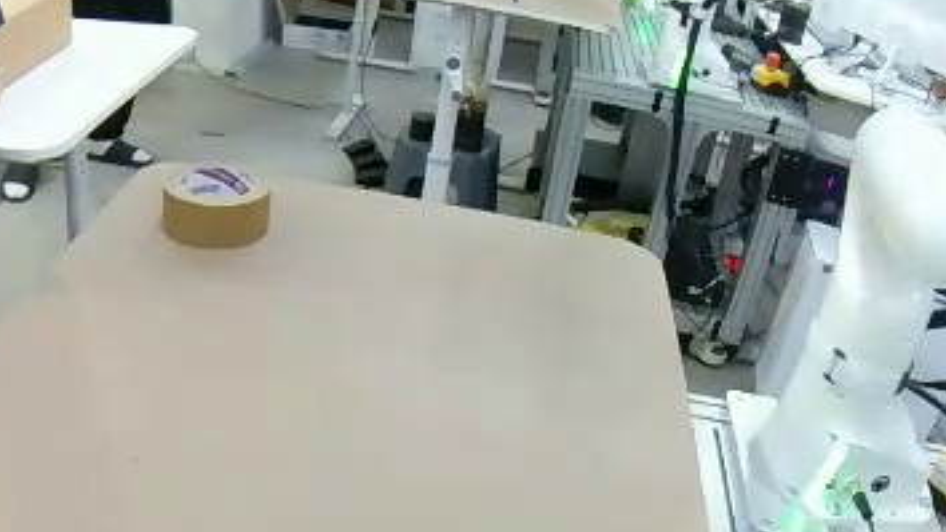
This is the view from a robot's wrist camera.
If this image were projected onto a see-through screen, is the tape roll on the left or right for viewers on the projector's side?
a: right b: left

b: left

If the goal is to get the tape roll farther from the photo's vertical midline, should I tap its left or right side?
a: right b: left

a: right

